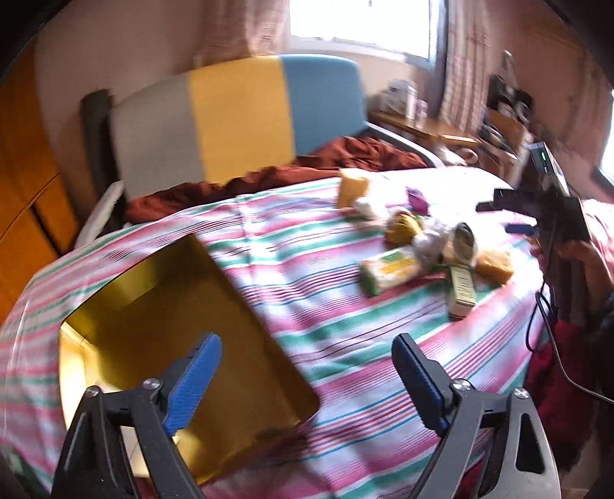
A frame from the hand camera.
Distance to the spot at (282, 230) exceeds distance to the spot at (442, 358) by how much? Use millimeters. A rough figure will do. Reply in plain English. My estimate is 158 mm.
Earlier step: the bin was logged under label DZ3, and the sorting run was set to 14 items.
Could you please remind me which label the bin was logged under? Label DZ3
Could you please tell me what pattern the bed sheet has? The bed sheet has stripes in pink, green, blue and white.
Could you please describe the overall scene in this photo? A bed with a colourful covering fills most of the view, with an open container on the left and a group of small items further back. Two dark gripper jaws reach in from the bottom edge, and a hand at the right holds a black device with a cable. Behind the bed are a padded headboard, a window with curtains and some cluttered furniture.
Tell me the distance between the camera and the gold tray at (127, 284). Use millimeters. A rough figure will do. Reply in plain English. Roughly 265 mm.
I wonder if the spot at (486, 277) is further away from the camera than the spot at (391, 394). (Y/N) Y
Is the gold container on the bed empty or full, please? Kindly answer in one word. Empty
